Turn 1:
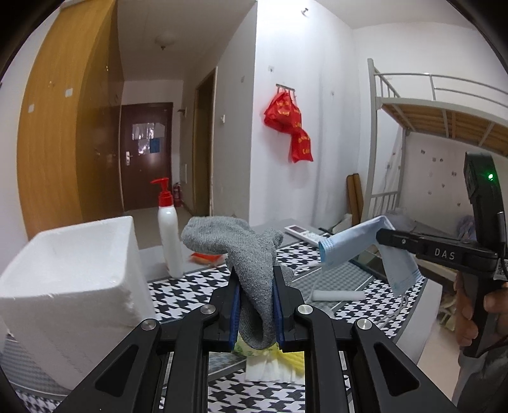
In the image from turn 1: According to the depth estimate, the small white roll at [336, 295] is 32 cm from the camera.
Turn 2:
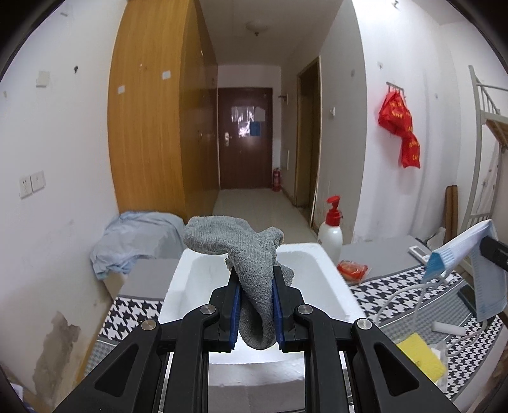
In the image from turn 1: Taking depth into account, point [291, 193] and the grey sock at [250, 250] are 165 cm apart.
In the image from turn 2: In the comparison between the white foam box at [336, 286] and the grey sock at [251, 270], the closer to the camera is the grey sock.
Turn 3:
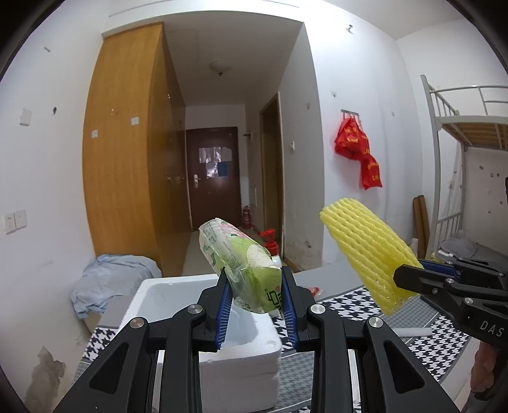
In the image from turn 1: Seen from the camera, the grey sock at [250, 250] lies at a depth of 11 cm.
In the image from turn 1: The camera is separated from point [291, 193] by 171 cm.
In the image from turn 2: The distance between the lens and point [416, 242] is 53 cm.
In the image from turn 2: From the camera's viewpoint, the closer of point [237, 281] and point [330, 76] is point [237, 281].
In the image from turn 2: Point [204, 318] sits 7 cm from the camera.
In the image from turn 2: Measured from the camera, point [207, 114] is 212 cm away.
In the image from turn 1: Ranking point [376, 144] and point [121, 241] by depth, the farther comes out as point [376, 144].
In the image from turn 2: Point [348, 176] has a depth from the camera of 145 cm.
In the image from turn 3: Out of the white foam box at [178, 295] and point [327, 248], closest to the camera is the white foam box at [178, 295].
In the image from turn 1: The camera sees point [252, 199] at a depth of 152 cm.
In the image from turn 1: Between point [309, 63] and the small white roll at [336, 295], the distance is 199 cm.
